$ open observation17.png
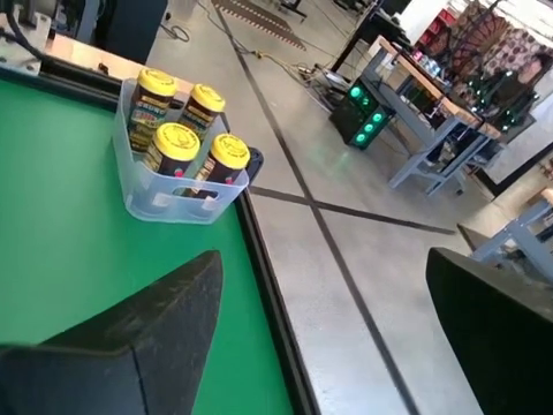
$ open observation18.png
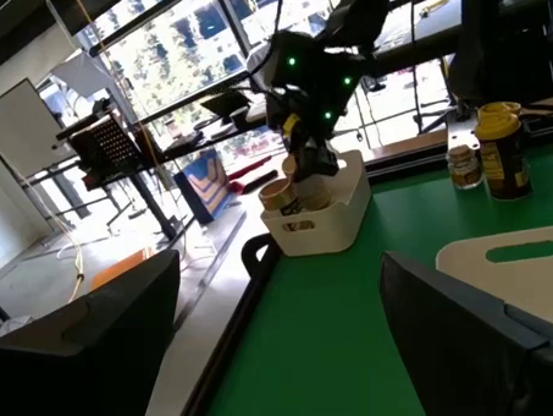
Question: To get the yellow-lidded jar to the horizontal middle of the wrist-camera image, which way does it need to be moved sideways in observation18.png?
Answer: left

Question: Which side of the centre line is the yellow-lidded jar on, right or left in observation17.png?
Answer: left

